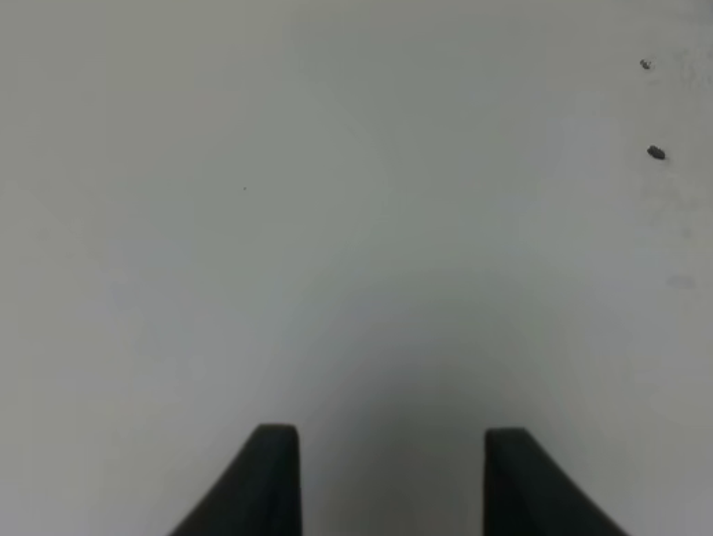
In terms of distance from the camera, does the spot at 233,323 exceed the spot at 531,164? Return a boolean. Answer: False
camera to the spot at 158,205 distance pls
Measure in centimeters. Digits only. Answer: 41.3
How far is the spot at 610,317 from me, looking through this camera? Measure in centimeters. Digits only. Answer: 40.0
